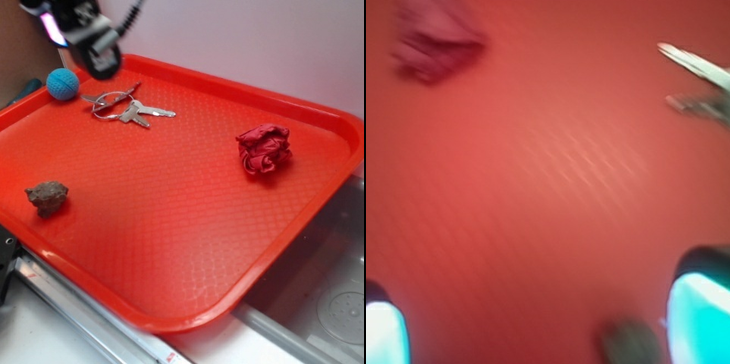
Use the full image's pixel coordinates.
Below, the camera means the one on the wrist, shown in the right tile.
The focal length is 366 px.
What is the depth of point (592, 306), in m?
0.208
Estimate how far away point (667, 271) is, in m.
0.211
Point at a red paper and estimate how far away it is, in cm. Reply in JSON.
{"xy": [433, 33], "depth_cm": 20.9}
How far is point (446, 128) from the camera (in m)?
0.219
